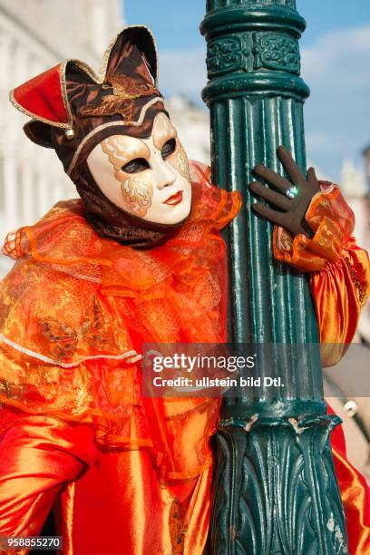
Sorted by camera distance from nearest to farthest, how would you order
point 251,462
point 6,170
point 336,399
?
1. point 251,462
2. point 336,399
3. point 6,170

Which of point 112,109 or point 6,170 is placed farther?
point 6,170

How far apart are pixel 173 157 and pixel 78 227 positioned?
0.30m

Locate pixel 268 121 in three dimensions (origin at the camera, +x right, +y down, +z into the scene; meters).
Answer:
(0.19, -0.35, 3.75)

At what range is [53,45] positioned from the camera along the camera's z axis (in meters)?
39.5

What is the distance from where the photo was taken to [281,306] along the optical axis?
3.73 m

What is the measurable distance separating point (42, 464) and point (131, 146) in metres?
0.75

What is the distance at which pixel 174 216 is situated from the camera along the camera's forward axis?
154 inches

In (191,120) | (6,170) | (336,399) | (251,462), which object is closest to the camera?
(251,462)

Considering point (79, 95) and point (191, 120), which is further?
point (191, 120)

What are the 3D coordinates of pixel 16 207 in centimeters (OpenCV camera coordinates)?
(-369, -154, 3687)

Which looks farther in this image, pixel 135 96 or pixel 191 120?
pixel 191 120

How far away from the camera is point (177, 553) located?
3.87m

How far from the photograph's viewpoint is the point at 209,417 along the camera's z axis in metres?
3.88

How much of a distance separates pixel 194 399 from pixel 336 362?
1.26ft

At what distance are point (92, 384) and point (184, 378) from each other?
9.2 inches

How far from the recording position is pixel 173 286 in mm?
4024

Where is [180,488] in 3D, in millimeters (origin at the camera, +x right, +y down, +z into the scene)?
(-12, 489, 3905)

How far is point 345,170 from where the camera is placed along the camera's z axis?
54723mm

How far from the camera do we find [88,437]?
3.84 metres

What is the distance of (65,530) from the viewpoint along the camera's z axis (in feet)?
13.1

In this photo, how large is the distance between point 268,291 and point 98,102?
0.60 m

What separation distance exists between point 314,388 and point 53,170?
3624 cm
